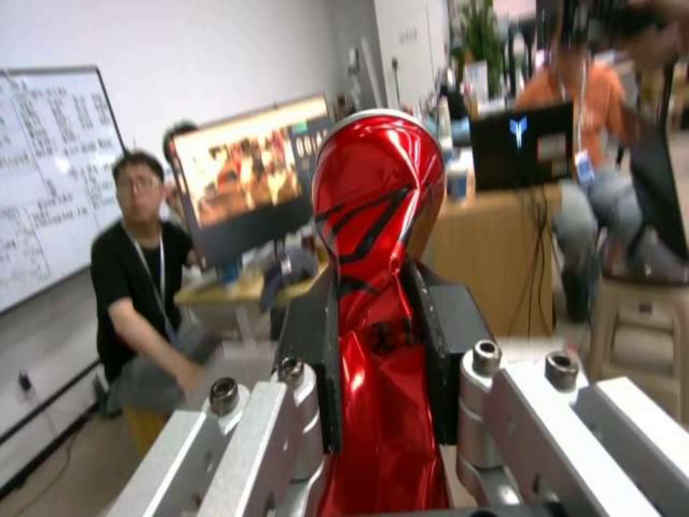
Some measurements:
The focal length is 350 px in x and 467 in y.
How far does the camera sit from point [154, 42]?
270.8 cm
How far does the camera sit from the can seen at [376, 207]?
13.2 cm
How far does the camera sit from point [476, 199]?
158.6 cm
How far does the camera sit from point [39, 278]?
196.7 cm
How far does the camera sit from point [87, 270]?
226.9 cm
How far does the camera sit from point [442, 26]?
448.2 cm
